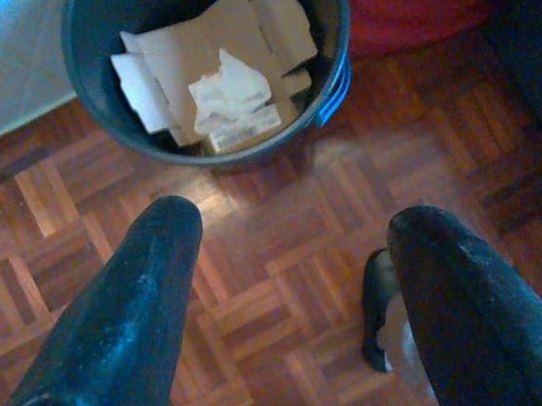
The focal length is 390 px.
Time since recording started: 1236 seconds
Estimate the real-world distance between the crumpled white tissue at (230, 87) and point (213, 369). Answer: The actual distance between the crumpled white tissue at (230, 87) and point (213, 369) is close to 0.444 m.
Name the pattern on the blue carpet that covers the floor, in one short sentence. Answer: The floor isn't blue carpet; it is reddish-brown wood parquet.
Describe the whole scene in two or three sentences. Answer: The camera looks down at a reddish-brown parquet floor, with two dark gripper fingers reaching in from the bottom. At the top is a dark round bin holding cardboard and a crumpled white tissue. Something red is at the upper right, and a dark and pale object is partly hidden behind the right finger.
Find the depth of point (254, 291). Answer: The z-distance from the camera to point (254, 291) is 0.636 m.
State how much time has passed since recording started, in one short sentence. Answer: 1236 seconds have passed since recording started.
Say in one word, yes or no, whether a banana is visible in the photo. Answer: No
